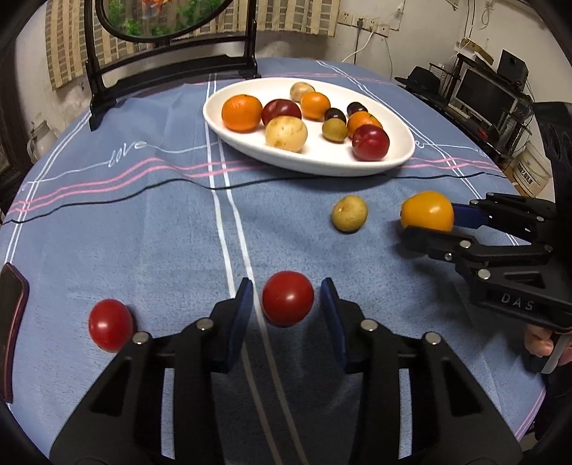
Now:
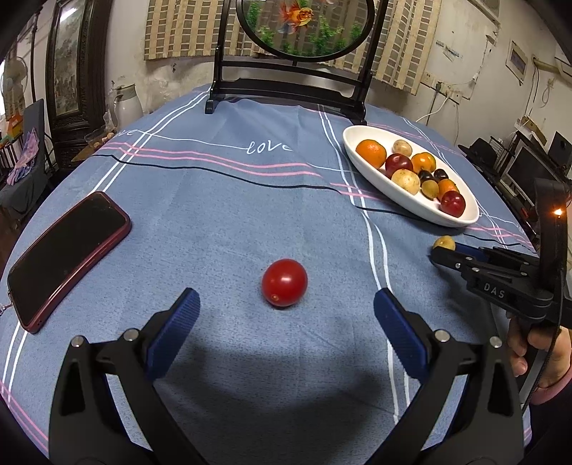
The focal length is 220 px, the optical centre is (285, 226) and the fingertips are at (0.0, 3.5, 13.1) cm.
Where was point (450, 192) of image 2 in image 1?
[364, 127]
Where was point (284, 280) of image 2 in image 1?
[100, 326]
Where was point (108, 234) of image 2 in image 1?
[16, 303]
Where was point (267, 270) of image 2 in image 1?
[90, 316]
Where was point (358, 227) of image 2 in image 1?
[204, 222]
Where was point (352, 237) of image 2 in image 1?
[198, 238]
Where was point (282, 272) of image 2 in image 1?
[100, 316]
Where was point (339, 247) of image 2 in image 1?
[182, 257]
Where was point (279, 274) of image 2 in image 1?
[97, 320]
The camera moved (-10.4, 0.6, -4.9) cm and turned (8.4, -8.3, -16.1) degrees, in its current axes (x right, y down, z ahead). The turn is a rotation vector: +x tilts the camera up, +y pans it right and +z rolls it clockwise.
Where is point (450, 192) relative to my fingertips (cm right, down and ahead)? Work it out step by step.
Same point in image 1: (364, 127)
Lens distortion: too large to triangulate
Estimated depth ≈ 24.0 cm
Right of the camera ≈ 23.0 cm
Down from the camera ≈ -4.8 cm
From the fingertips = (right, down, depth) - fingertips = (23.0, -4.8, 24.0) - (0.0, 3.5, 13.1) = (23.0, -8.3, 10.9) cm
If I closed now, would that point be between the fingertips? no
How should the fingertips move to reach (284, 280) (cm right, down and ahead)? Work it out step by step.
Same point in image 1: (100, 326)
Lens distortion: too large to triangulate
Estimated depth ≈ 13.3 cm
Right of the camera = (x - centre x) × depth / focal length = (284 - 285) × 13.3 / 220 = -0.1 cm
Down from the camera = (y - centre y) × depth / focal length = (280 - 226) × 13.3 / 220 = 3.3 cm
From the fingertips = (right, down, depth) - fingertips = (-0.1, 3.3, 13.3) - (0.0, 3.5, 13.1) = (-0.1, -0.2, 0.2) cm
If I closed now, would that point be between the fingertips? yes
